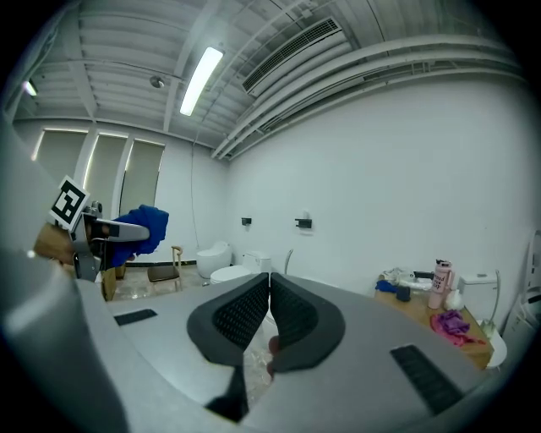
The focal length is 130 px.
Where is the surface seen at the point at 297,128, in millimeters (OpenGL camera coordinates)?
(337, 1125, -1436)

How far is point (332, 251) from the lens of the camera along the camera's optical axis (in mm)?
1103

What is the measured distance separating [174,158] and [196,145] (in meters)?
0.570

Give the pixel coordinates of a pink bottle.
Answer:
[439, 286]

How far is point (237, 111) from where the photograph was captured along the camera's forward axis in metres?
1.681

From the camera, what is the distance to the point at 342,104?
1003mm

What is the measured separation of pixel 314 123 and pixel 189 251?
9.936 ft

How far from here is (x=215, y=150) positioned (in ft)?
7.554

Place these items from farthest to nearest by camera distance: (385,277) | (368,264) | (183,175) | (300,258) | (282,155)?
(183,175)
(282,155)
(300,258)
(368,264)
(385,277)

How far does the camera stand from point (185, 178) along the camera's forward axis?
88.62 inches

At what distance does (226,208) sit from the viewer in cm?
270.4

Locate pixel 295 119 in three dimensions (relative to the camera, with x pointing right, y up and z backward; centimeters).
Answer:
(29.5, 119.2, -135.4)

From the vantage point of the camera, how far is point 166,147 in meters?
1.949

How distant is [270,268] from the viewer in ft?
5.445

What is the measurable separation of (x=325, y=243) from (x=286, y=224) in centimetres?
51.9

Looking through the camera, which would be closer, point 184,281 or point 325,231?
point 325,231

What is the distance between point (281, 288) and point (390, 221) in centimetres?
112.4

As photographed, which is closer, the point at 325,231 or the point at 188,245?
the point at 325,231
